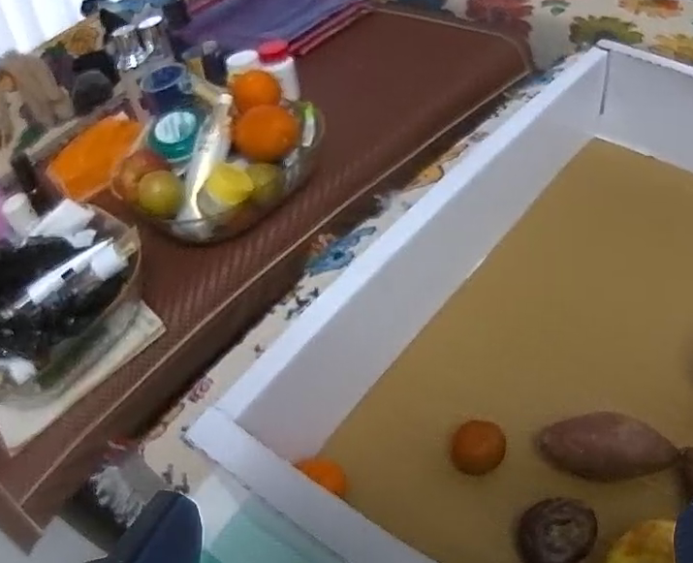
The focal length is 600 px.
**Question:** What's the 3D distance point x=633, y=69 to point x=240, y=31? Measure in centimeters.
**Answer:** 75.0

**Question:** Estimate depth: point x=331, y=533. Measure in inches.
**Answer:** 8.8

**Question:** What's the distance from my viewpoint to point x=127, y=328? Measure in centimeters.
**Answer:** 56.5

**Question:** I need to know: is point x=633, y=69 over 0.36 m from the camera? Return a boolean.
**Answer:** true

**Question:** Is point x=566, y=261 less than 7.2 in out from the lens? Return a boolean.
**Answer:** false

